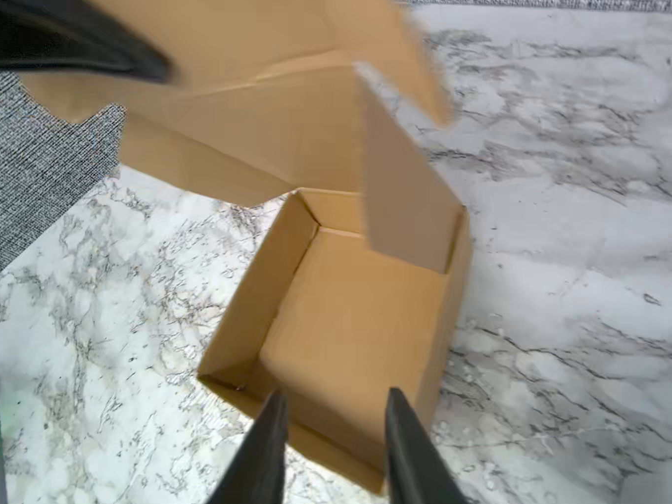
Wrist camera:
Report the tan corrugated-cardboard paper box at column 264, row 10's offset above or below the gripper's aim line in the end effector's frame. Report lengths in cm.

up: 9.4 cm

how far do I still have to push forward to be even with the tan corrugated-cardboard paper box
Report lengths in cm.

about 3.1 cm

For alignment with the tan corrugated-cardboard paper box, what lateral step should the arm take, in cm?

left: 1.9 cm

